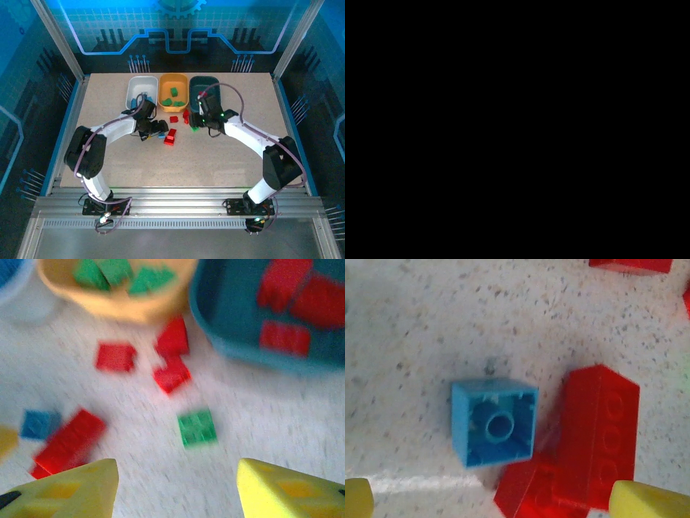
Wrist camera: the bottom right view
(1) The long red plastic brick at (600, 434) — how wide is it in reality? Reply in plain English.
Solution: The width of the long red plastic brick at (600, 434) is 0.036 m.
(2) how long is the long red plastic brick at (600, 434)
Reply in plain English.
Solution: Lengthwise, the long red plastic brick at (600, 434) comes in at around 0.063 m.
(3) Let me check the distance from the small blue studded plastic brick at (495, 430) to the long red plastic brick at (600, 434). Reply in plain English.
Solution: The distance from the small blue studded plastic brick at (495, 430) to the long red plastic brick at (600, 434) is 0.047 m.
